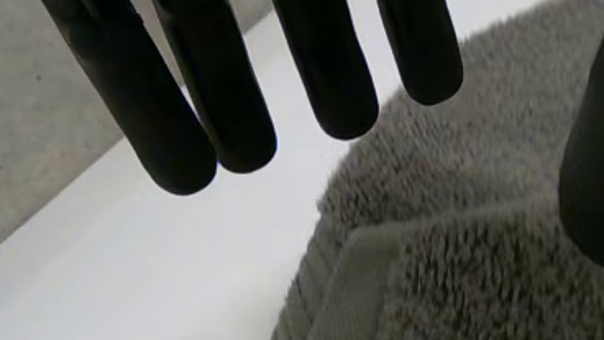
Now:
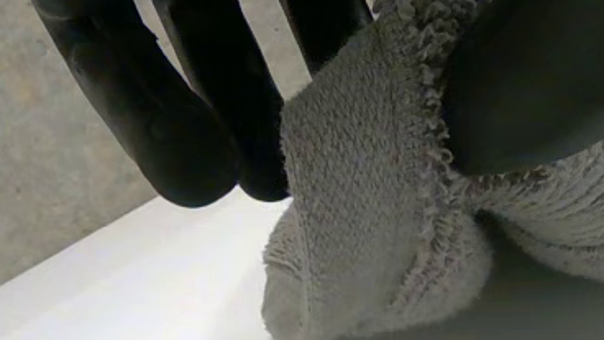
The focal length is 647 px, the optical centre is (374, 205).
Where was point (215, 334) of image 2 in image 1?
out of view
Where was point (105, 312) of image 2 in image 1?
out of view
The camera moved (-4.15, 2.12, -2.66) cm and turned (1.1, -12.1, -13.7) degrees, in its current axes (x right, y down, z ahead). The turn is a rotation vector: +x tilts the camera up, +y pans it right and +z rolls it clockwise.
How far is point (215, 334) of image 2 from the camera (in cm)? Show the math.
Match in image 1: out of view, so can't triangulate
Depth by eye: about 32.7 cm
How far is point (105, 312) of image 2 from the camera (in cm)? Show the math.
Match in image 1: out of view, so can't triangulate
Depth by eye: about 41.6 cm
